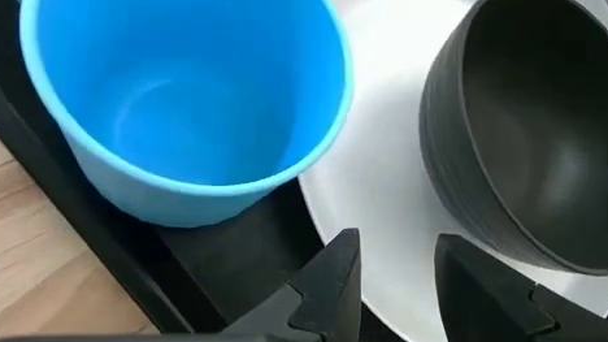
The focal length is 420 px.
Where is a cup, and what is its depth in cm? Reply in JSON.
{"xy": [182, 79], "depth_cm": 18.5}
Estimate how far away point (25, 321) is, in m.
0.148
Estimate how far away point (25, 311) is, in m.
0.149
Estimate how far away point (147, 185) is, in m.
0.101
